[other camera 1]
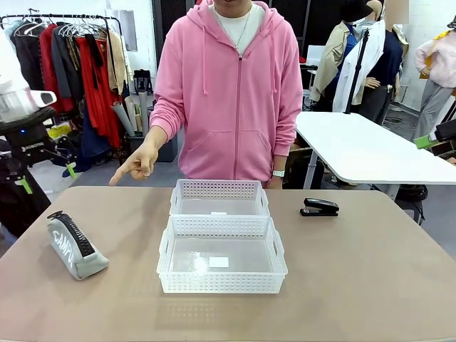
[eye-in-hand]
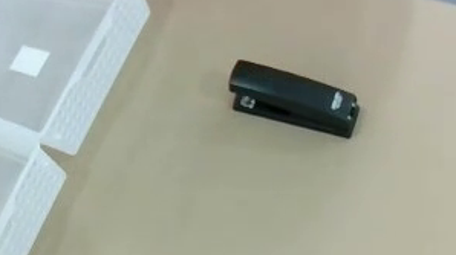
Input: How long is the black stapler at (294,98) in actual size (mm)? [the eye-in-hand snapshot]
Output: 118 mm
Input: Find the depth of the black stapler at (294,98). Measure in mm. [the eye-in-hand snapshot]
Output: 467 mm
